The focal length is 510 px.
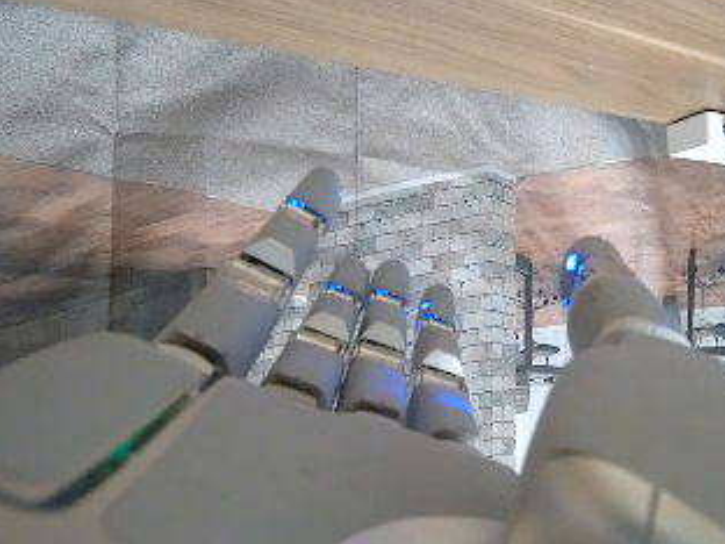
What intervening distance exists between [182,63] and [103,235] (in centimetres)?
16.2

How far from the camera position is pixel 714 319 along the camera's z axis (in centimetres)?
77.6

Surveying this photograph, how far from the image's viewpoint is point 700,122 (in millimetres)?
646

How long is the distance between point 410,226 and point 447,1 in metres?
0.237

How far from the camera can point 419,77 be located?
0.573 m

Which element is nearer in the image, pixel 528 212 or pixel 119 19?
pixel 119 19

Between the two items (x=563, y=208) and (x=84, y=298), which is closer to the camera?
(x=84, y=298)

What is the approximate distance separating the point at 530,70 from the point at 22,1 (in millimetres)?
447

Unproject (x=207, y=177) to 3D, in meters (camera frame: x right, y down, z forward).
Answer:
(-0.137, -0.081, 0.528)

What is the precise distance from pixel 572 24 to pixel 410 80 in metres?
0.206

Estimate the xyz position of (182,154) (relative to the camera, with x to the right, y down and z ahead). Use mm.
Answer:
(-157, -99, 524)

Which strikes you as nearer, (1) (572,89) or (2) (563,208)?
(1) (572,89)

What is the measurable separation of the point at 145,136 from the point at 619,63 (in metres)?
0.478

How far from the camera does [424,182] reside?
612 millimetres

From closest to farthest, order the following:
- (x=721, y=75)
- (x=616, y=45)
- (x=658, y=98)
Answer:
(x=616, y=45)
(x=721, y=75)
(x=658, y=98)

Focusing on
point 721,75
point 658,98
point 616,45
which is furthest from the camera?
point 658,98

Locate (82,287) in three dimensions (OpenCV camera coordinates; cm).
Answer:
(-22.7, 1.3, 49.6)

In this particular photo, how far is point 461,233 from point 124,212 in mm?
348

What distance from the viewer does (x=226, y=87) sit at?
0.540 m

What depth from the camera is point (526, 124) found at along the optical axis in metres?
0.659

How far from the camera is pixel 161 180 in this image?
0.518 meters

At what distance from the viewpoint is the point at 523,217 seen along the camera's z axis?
0.666 m

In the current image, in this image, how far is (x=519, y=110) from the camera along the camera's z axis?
655mm
